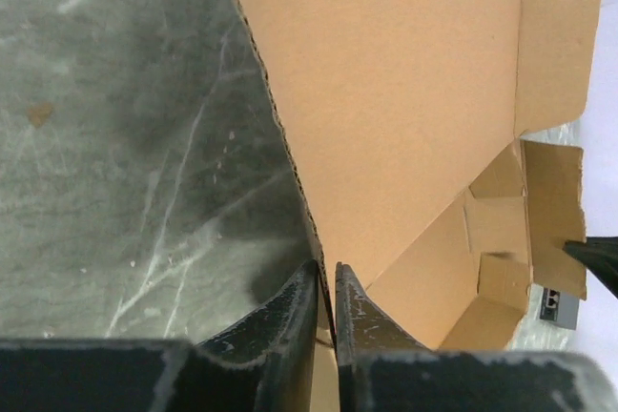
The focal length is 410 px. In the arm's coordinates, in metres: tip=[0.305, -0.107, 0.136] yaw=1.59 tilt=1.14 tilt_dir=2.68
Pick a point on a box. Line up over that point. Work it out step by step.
Box: pixel (417, 76)
Going straight down, the gripper lands at: (181, 258)
Error right in the picture ≈ 0.084 m
Error up in the picture ≈ 0.101 m
Picture right, in the arm's axes = (cos(yaw), sin(yaw)) = (cos(1.59), sin(1.59)) = (-0.019, 1.000)
Picture up, in the arm's axes = (-sin(yaw), cos(yaw)) = (-1.000, -0.019)
Move = error right × picture right + error up × picture up = 0.084 × (-0.019, 1.000) + 0.101 × (-1.000, -0.019) = (-0.103, 0.082) m
New position = tip + move = (0.305, -0.107) + (-0.103, 0.082) = (0.202, -0.025) m
Distance to move = √((-0.103)² + 0.082²) = 0.132 m
Lined up to begin with (within 0.02 m)? 0.132 ≥ 0.02, so no
